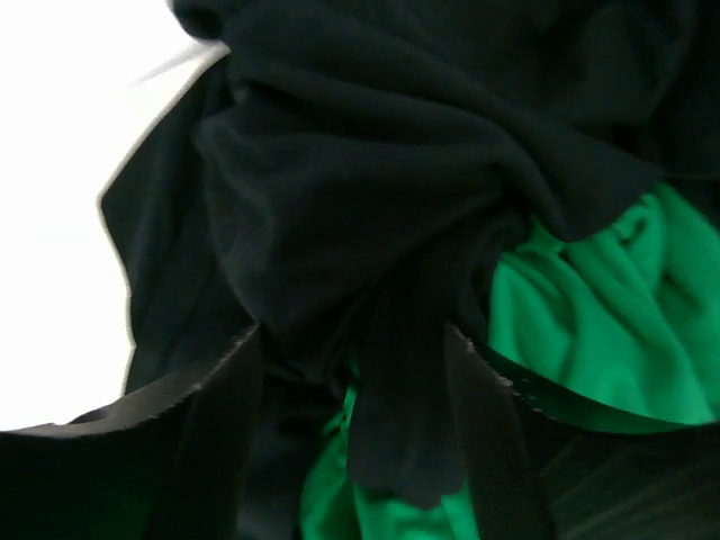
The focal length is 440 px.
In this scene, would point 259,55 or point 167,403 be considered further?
point 259,55

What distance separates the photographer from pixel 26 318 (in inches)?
8.21

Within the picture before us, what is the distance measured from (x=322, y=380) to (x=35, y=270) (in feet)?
0.51

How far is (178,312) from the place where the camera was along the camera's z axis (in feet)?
0.56

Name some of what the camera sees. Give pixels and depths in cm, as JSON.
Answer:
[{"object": "green shirt", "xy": [608, 304], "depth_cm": 15.3}, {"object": "black shirt", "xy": [371, 169], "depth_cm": 13.5}]

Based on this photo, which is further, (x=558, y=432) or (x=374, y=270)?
(x=374, y=270)

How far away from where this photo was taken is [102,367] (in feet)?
0.68

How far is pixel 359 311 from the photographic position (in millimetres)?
156

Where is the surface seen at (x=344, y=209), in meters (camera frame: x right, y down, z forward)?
(-0.004, -0.019, 0.138)

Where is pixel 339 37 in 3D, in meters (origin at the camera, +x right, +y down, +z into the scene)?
(-0.006, -0.073, 0.137)

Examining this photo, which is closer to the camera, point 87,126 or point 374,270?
point 374,270

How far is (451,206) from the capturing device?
0.468ft

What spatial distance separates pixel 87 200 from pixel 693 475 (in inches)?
9.36

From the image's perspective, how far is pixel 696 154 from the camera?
0.15m

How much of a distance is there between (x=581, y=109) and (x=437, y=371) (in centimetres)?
10.3

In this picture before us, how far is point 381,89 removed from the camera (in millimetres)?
139

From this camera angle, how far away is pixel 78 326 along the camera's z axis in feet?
0.68
